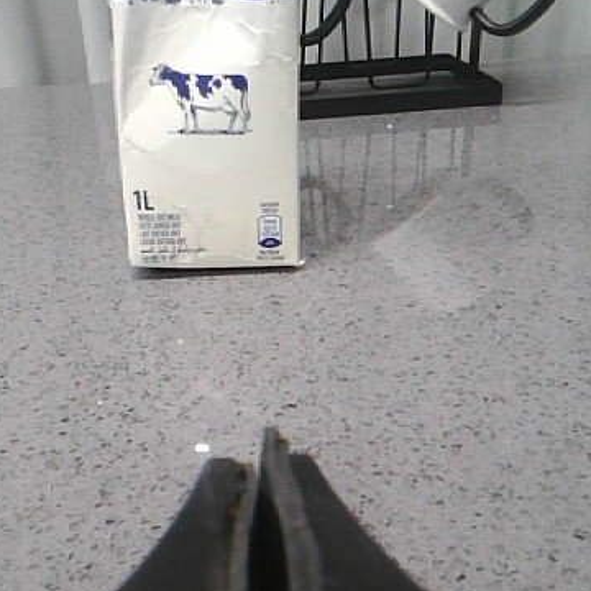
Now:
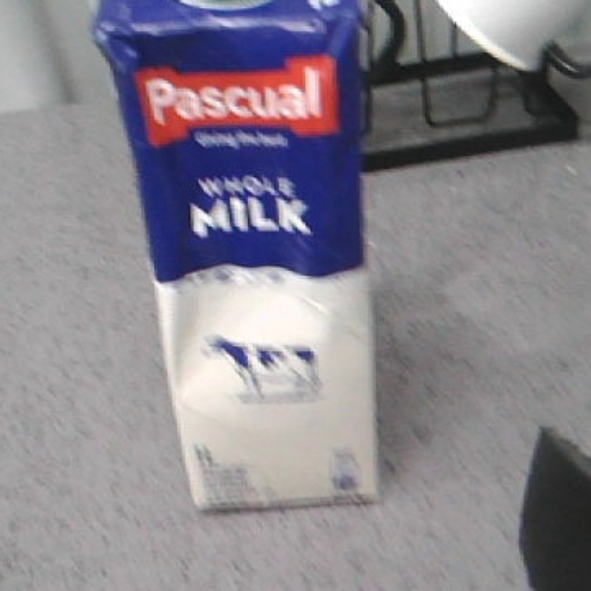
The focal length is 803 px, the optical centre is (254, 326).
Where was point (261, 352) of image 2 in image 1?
[201, 80]
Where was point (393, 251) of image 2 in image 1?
[333, 155]
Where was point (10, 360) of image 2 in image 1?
out of view
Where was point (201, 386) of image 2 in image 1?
[145, 120]
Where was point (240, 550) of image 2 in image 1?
[169, 295]
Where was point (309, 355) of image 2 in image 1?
[243, 84]
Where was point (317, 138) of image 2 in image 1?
out of view
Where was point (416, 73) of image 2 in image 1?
[364, 71]
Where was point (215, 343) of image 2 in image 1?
[161, 73]
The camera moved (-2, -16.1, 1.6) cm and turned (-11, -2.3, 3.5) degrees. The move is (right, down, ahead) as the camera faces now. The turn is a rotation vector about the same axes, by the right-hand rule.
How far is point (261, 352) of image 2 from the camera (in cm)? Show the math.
Match in image 1: (201, 80)
Lens distortion: small
Corrected for the turn = (201, 80) rotated by (11, 2.3, -3.5) degrees = (209, -97)
Shift in y = -97 − 352 = -449 px
Pixels from centre = -97 − 326 = -423 px
Depth = (focal length × move down − pixels from centre × move ahead) / shift = (803 × (-16.1) − (-423) × 1.6) / (-449) = (-12928.3 − (-676.8)) / (-449) = -12251.5 / (-449) = 27.3 cm
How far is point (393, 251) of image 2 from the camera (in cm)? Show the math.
Match in image 1: (333, 155)
Lens distortion: small
Corrected for the turn = (333, 155) rotated by (11, 2.3, -3.5) degrees = (356, -22)
Shift in y = -22 − 251 = -273 px
Pixels from centre = -22 − 326 = -348 px
Depth = (focal length × move down − pixels from centre × move ahead) / shift = (803 × (-16.1) − (-348) × 1.6) / (-273) = (-12928.3 − (-556.8)) / (-273) = -12371.5 / (-273) = 45.3 cm
